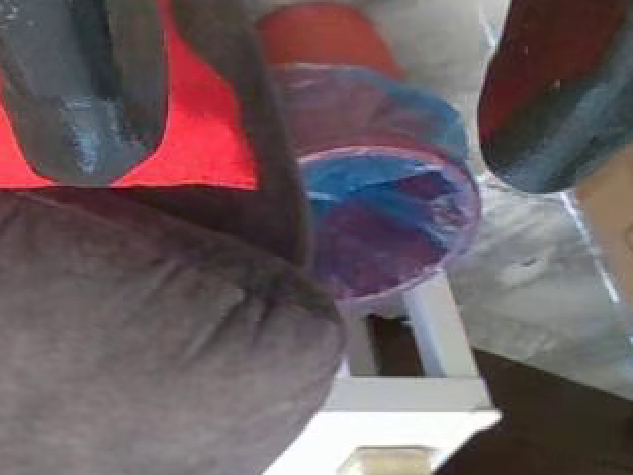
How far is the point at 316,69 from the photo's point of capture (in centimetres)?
73.8

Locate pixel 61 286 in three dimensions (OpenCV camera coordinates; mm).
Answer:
(-117, 23, 362)

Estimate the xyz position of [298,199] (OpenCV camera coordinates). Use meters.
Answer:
(-0.012, -0.024, 0.504)

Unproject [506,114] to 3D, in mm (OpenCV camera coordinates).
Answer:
(23, -15, 96)

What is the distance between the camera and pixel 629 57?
2.74 inches

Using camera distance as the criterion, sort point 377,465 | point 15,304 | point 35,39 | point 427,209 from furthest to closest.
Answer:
point 377,465 → point 427,209 → point 15,304 → point 35,39

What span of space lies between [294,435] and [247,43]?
0.291m

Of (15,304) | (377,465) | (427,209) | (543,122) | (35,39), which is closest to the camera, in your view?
(35,39)

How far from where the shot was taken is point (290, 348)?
0.401 m

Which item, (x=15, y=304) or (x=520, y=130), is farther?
(x=15, y=304)

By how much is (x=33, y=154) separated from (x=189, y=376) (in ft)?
1.001

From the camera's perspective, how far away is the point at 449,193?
2.626ft

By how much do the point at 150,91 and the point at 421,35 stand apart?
2.992ft

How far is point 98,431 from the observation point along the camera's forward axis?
1.287ft

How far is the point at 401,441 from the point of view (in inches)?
41.11

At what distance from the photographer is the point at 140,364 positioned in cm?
37.4

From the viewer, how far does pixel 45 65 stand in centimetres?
6.6

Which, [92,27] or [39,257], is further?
[39,257]

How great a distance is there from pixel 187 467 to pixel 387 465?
2.138ft

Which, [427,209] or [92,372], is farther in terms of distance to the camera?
[427,209]

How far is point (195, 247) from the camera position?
0.395m

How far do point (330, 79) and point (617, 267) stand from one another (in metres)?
0.563

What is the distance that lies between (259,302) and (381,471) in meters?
0.691
